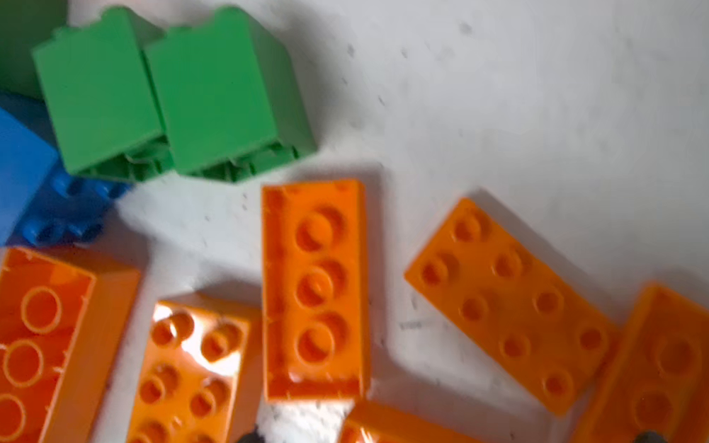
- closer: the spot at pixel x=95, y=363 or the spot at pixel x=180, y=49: the spot at pixel x=180, y=49
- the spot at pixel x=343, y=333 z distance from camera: 15.9 cm
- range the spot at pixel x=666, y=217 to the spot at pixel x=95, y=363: 19.0 cm
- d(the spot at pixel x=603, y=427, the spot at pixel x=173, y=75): 16.1 cm
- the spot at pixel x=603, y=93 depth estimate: 14.4 cm
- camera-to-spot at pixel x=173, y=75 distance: 15.0 cm
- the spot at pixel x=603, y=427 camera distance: 13.6 cm
